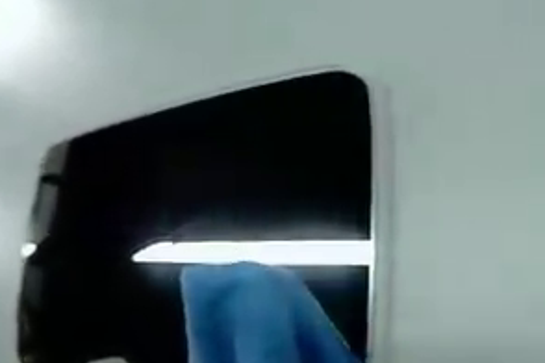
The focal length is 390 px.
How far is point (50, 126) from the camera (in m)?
0.274
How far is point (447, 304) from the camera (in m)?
0.118
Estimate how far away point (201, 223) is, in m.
0.168
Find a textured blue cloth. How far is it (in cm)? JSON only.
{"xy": [271, 354], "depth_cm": 11.1}
